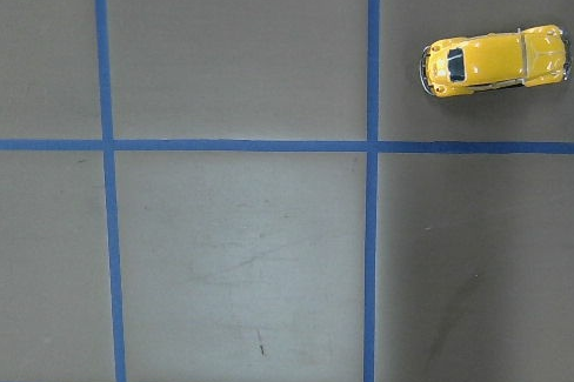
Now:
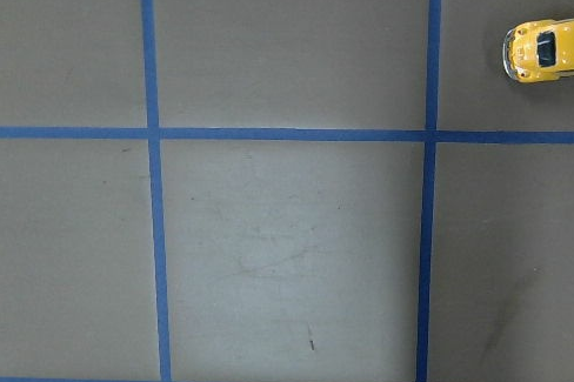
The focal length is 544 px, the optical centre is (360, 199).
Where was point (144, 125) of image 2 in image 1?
[98, 136]
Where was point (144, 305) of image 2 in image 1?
[99, 311]
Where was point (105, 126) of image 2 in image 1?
[62, 138]
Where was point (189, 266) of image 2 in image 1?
[143, 273]
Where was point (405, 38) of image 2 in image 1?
[345, 53]
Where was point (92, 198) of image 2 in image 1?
[50, 207]
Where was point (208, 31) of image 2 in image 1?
[159, 47]
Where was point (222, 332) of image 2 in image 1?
[175, 337]
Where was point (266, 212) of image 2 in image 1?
[216, 220]
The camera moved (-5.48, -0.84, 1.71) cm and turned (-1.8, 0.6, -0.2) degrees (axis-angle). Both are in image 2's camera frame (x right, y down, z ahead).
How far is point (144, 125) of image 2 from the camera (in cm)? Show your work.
Match in image 1: (98, 136)
Lens distortion: small
Without the rotation = (98, 136) rotated by (1.8, -0.6, 0.2) degrees = (90, 117)
Disparity in x = 90 - 144 = -54 px
Pixels from centre = 90 - 360 = -270 px
Depth = (focal length * move right - pixels from centre * move ahead) / disparity = (544 * (-5.48) - (-270) * 1.71) / (-54) = (-2981.12 - (-461.7)) / (-54) = -2519.42 / (-54) = 46.7 cm
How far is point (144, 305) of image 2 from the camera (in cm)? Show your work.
Match in image 1: (99, 311)
Lens distortion: small
Without the rotation = (99, 311) rotated by (1.8, -0.6, 0.2) degrees = (93, 293)
Disparity in x = 93 - 144 = -51 px
Pixels from centre = 93 - 360 = -267 px
Depth = (focal length * move right - pixels from centre * move ahead) / disparity = (544 * (-5.48) - (-267) * 1.71) / (-51) = (-2981.12 - (-456.57)) / (-51) = -2524.55 / (-51) = 49.5 cm
